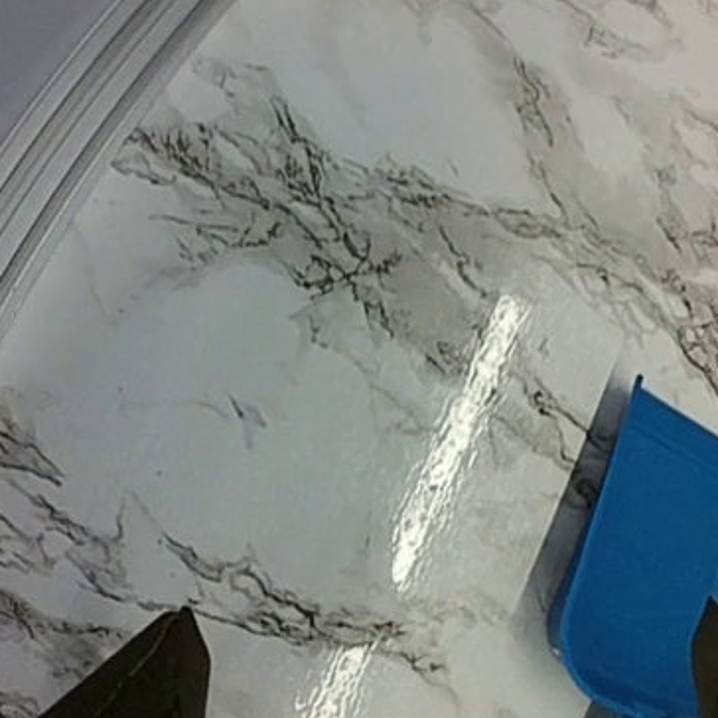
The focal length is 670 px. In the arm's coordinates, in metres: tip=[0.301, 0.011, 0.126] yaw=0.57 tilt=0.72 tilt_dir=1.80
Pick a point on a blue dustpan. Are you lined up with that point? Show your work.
Blue dustpan: pixel (693, 521)
Spot straight below the gripper: (346, 556)
Gap right in the image ≈ 0.134 m
Gap up in the image ≈ 0.004 m
Image right, in the arm's axes = (cos(yaw), sin(yaw)) = (cos(0.57), sin(0.57)) = (0.842, 0.540)
Image up, in the arm's axes = (-sin(yaw), cos(yaw)) = (-0.540, 0.842)
Move = gap right * image right + gap up * image up = 0.134 * (0.842, 0.540) + 0.004 * (-0.540, 0.842) = (0.111, 0.076) m
New position = tip + move = (0.301, 0.011) + (0.111, 0.076) = (0.412, 0.087) m
Length of the move = sqrt(0.111^2 + 0.076^2) = 0.135 m
Lined up (within 0.02 m)? 0.135 >= 0.02, so no
